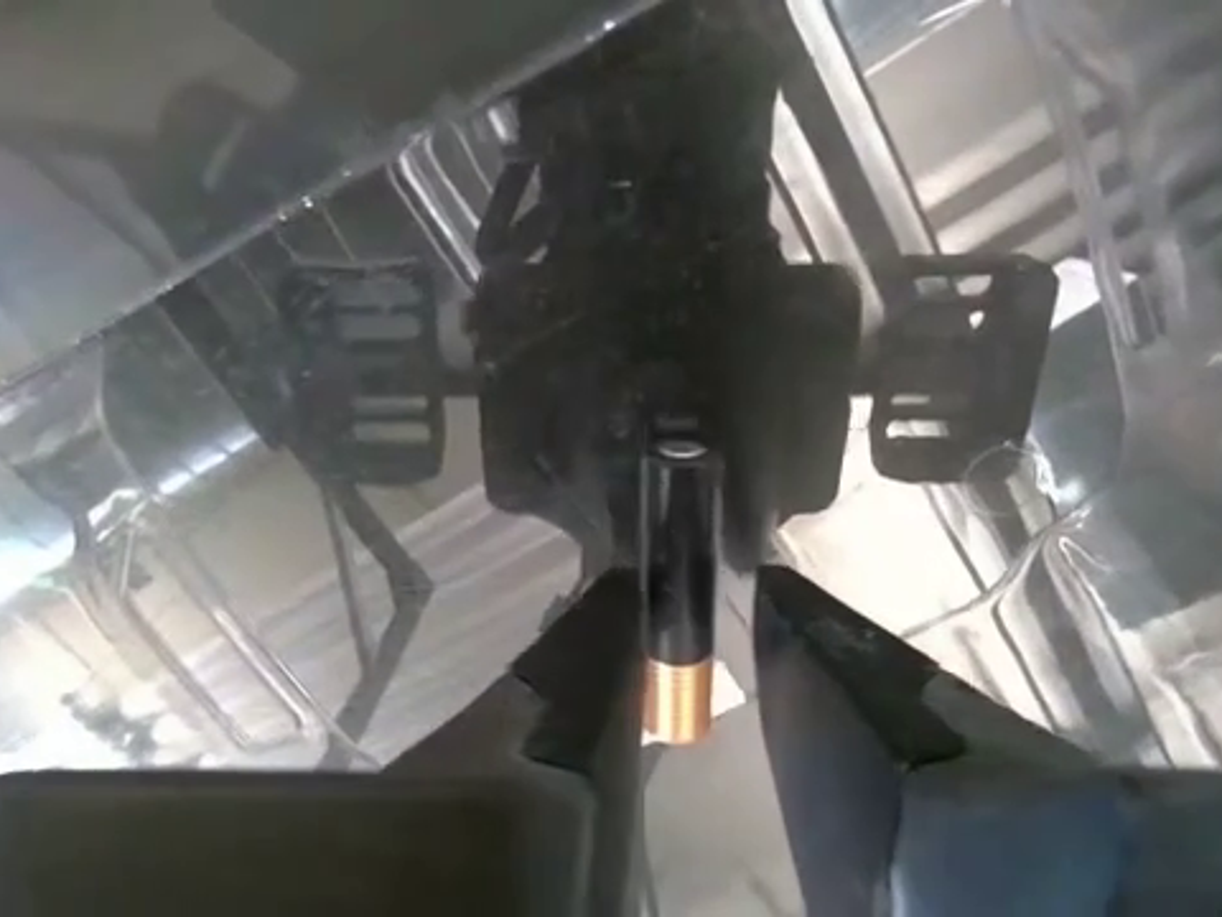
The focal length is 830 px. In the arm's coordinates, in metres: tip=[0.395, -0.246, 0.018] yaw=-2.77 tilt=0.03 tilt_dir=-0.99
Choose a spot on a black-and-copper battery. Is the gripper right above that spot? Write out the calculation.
Black-and-copper battery: at (681, 462)
Going straight down, the gripper lands at: (689, 609)
Gap right in the image ≈ -0.002 m
Gap up in the image ≈ 0.021 m
Image right, in the arm's axes = (cos(yaw), sin(yaw)) = (cos(-2.77), sin(-2.77)) = (-0.932, -0.363)
Image up, in the arm's axes = (-sin(yaw), cos(yaw)) = (0.363, -0.932)
Move = gap right * image right + gap up * image up = -0.002 * (-0.932, -0.363) + 0.021 * (0.363, -0.932) = (0.009, -0.019) m
New position = tip + move = (0.395, -0.246) + (0.009, -0.019) = (0.404, -0.265) m
Length of the move = sqrt(0.009^2 + (-0.019)^2) = 0.021 m
Lined up (within 0.02 m)? 0.021 >= 0.02, so no
